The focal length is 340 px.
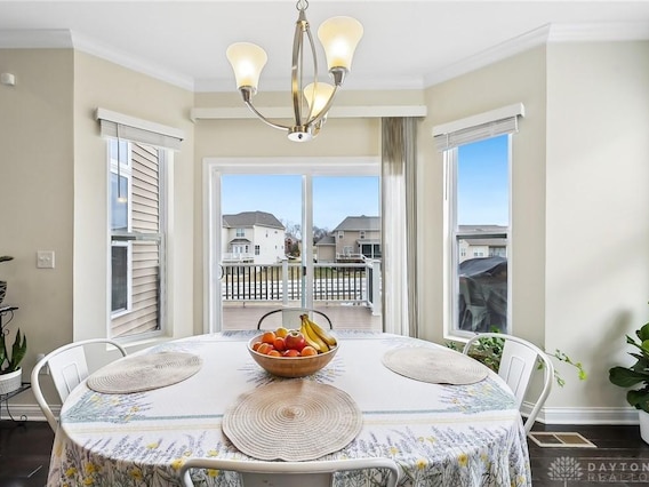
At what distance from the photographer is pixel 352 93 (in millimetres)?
2916

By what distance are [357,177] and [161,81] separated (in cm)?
182

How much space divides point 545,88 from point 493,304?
1589mm

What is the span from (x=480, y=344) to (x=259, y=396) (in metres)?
1.88

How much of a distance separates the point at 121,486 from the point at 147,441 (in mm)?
107

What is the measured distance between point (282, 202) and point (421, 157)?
128 centimetres

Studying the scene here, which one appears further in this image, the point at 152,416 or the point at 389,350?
the point at 389,350

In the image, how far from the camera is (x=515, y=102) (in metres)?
2.50

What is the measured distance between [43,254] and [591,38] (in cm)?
401

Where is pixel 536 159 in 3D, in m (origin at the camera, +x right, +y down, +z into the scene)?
(1.46, -0.58, 2.42)

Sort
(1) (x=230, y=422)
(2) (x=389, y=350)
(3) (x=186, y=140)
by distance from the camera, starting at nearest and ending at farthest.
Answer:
(1) (x=230, y=422) → (2) (x=389, y=350) → (3) (x=186, y=140)

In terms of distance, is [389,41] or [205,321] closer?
[389,41]

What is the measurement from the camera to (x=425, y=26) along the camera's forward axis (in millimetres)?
2263

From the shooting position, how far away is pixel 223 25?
2.19m

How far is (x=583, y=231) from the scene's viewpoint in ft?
7.76

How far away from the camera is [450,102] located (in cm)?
281

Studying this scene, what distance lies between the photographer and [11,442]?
6.63 ft

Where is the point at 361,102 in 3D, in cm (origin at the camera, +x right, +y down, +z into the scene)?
(31, -121, 292)

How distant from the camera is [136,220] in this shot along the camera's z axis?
272 centimetres

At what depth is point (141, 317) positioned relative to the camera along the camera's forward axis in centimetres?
277

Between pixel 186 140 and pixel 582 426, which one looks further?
pixel 186 140

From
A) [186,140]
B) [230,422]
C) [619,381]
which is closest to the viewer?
[230,422]

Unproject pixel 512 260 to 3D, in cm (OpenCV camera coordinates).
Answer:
(138, 12, 257)
